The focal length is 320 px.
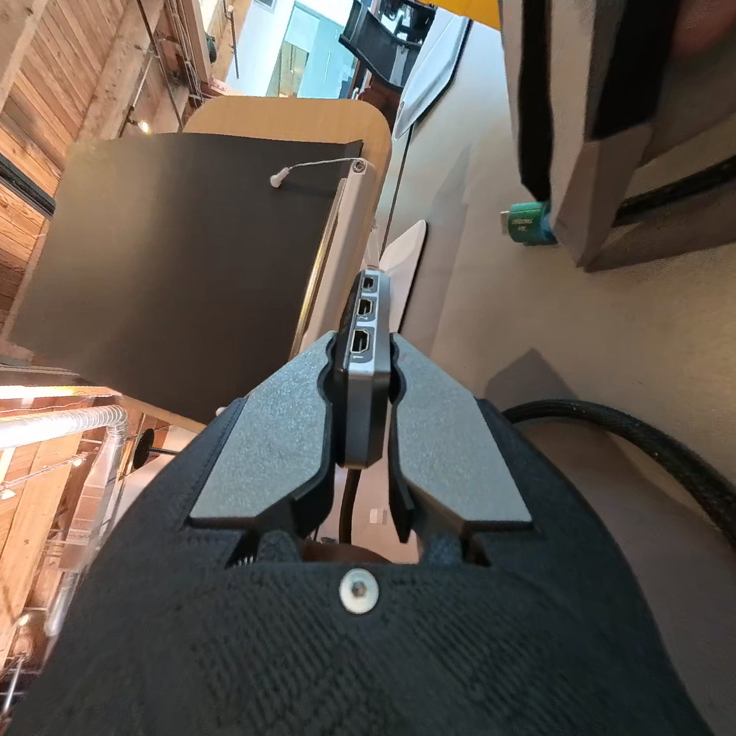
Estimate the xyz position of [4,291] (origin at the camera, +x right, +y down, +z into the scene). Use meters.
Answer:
(-3.492, -0.730, 3.048)

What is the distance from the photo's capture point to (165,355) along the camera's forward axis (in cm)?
32.6

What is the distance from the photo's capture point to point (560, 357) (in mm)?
142

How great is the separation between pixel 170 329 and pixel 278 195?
0.173 meters

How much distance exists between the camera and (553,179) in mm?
115

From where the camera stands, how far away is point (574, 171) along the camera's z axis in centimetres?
9.9

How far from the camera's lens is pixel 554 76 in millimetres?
94

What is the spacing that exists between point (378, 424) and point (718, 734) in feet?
0.341

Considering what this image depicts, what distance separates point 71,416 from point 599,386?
4.497 meters

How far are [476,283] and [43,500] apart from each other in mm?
5984

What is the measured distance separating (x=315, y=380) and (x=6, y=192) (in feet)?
14.612

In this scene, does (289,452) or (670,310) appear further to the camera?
(670,310)

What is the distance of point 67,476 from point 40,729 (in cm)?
594.3

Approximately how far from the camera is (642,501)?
0.330 feet

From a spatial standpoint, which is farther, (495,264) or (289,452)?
(495,264)

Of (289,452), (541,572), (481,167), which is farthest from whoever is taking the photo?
(481,167)

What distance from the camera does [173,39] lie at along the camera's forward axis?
4.347 m

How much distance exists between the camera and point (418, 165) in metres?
0.443

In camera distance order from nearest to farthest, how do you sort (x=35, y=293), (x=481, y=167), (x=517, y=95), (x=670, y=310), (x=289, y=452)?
1. (x=289, y=452)
2. (x=670, y=310)
3. (x=517, y=95)
4. (x=481, y=167)
5. (x=35, y=293)

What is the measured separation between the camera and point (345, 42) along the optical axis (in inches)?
79.74

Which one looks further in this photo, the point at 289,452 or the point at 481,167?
the point at 481,167

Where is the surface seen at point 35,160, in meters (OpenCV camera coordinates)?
(-3.156, -1.966, 3.005)

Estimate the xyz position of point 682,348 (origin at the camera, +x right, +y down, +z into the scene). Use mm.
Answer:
(96, -6, 100)
